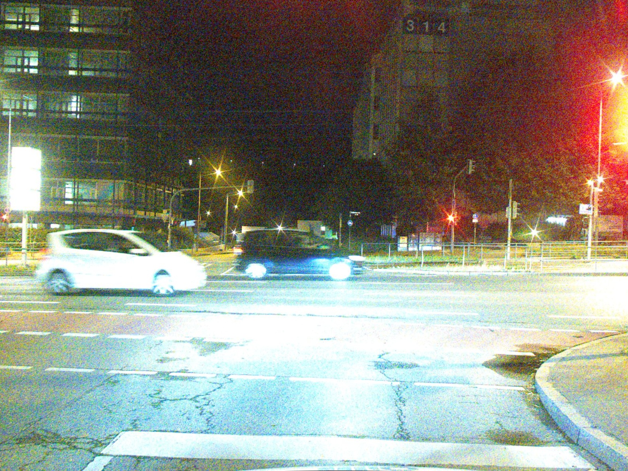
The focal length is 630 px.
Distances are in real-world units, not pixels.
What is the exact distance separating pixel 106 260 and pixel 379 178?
147 ft

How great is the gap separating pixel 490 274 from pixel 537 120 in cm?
3404

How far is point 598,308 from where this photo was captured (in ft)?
47.2

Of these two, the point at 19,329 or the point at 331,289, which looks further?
the point at 331,289

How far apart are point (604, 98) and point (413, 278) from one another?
35.9 m

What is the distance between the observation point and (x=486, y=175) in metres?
52.5

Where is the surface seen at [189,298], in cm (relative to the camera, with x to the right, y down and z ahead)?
(-294, 142, 1516)

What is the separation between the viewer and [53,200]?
58936 mm

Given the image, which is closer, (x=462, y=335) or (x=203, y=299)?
(x=462, y=335)

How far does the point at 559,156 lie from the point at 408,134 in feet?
40.1

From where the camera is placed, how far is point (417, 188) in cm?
5080

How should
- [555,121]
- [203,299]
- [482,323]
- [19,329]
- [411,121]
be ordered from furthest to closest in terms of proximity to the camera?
1. [411,121]
2. [555,121]
3. [203,299]
4. [482,323]
5. [19,329]

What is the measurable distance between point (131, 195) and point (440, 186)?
2932cm

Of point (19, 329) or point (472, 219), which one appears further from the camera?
point (472, 219)

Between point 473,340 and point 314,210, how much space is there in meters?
69.6

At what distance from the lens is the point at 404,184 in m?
53.7

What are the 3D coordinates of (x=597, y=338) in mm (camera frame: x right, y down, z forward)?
(4638, 1610, 10238)

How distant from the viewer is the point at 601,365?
25.4 feet

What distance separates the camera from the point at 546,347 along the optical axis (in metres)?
9.44

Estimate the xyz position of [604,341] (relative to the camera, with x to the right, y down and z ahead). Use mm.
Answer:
(4558, 1578, 9799)

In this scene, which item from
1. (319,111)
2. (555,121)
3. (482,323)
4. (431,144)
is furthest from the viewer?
(431,144)

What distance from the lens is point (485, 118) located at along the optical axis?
53.3 m

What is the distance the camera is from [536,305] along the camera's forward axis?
1480 centimetres
